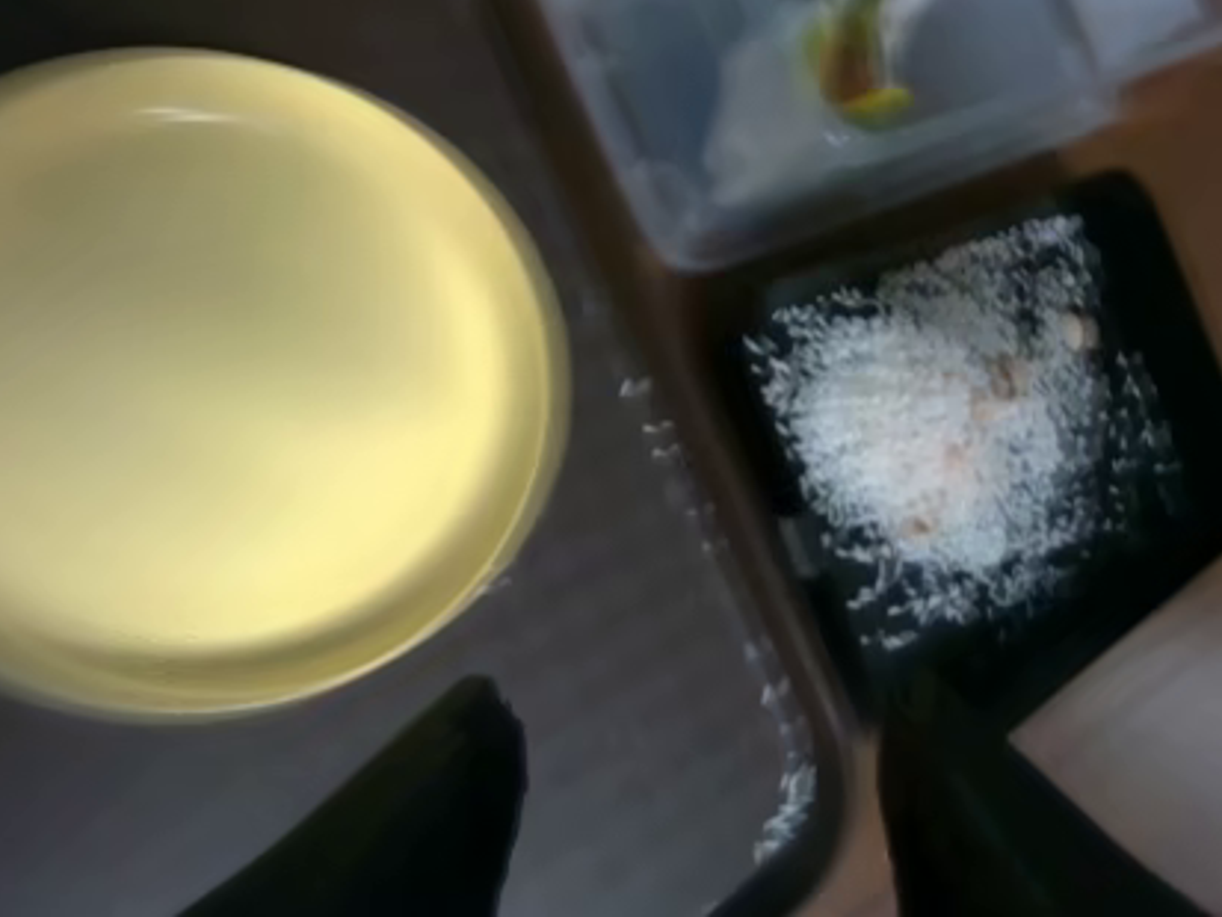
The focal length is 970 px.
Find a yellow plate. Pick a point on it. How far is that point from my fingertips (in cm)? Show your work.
Where the fingertips would meet: at (675, 725), depth ≈ 9.5 cm
Yellow plate: at (176, 344), depth ≈ 27.2 cm
Forward = object depth - fingertip depth = 27.2 - 9.5 = 17.7 cm
Right of the fingertips ≈ -14.4 cm
Down from the fingertips ≈ -4.5 cm
Straight-line distance = sqrt(forward^2 + right^2 + down^2) = sqrt(17.7^2 + (-14.4)^2 + (-4.5)^2) = 23.3 cm
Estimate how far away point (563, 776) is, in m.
0.303
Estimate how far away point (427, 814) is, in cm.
6.8
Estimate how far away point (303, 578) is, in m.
0.277
